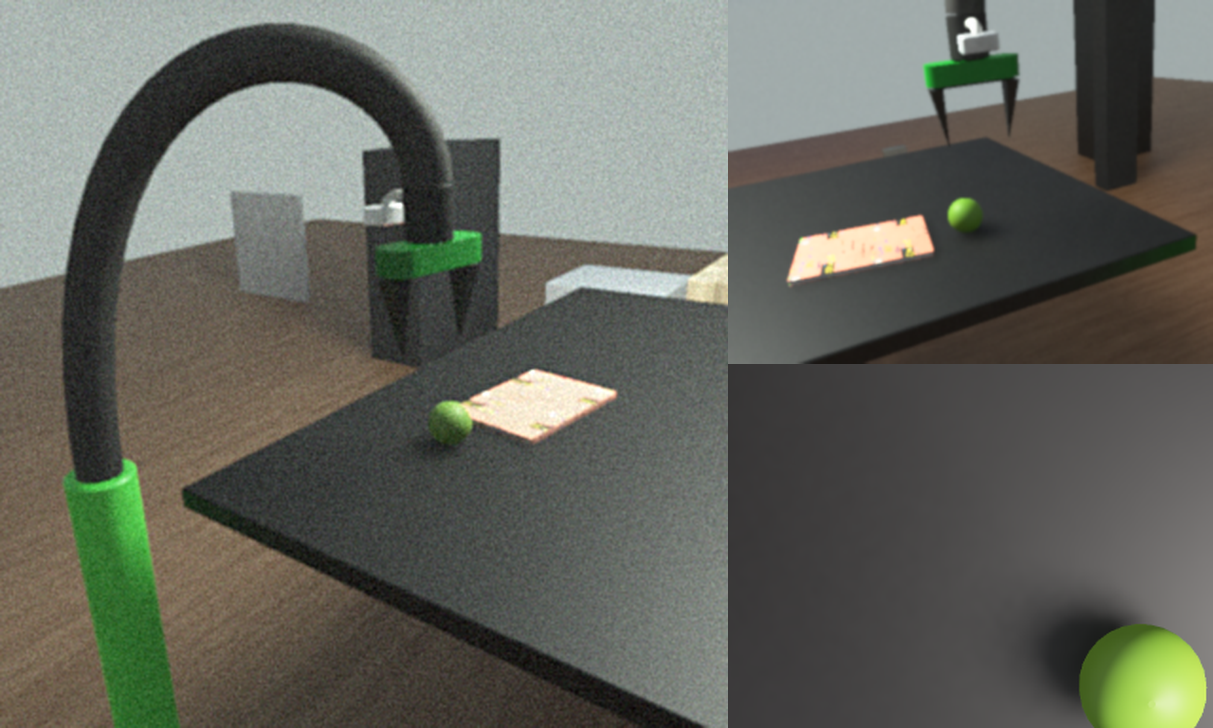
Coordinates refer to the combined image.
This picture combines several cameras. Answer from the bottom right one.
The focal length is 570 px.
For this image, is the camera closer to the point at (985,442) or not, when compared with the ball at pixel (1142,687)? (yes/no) No.
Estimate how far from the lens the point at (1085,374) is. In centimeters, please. 29.6 centimeters.
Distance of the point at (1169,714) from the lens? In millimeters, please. 233 millimeters.
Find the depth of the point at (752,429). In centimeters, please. 32.2 centimeters.
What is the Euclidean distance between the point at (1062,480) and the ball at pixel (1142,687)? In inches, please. 4.6 inches.
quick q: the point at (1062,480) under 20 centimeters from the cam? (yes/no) No.
